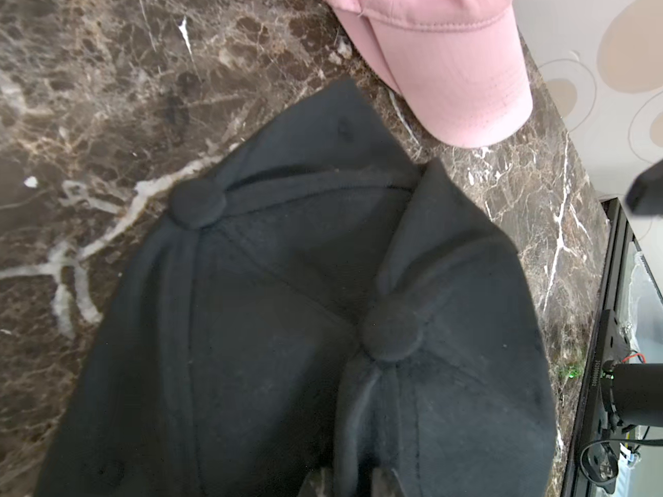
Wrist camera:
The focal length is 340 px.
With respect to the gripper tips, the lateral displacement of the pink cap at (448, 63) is 6.8 centimetres to the right.
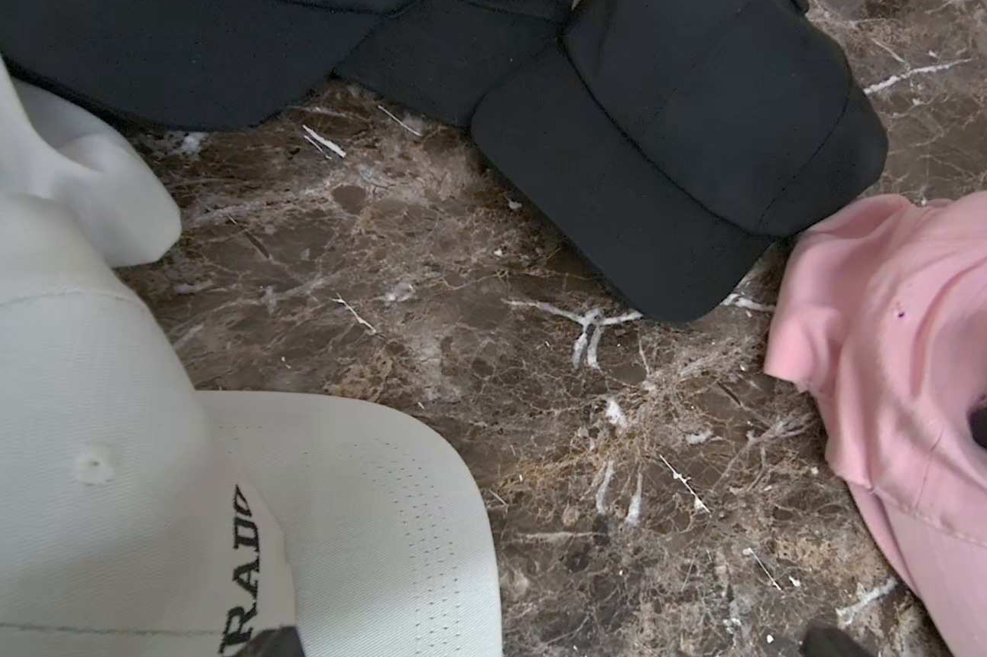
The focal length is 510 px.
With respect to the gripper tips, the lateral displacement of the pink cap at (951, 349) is 18.9 centimetres to the right.
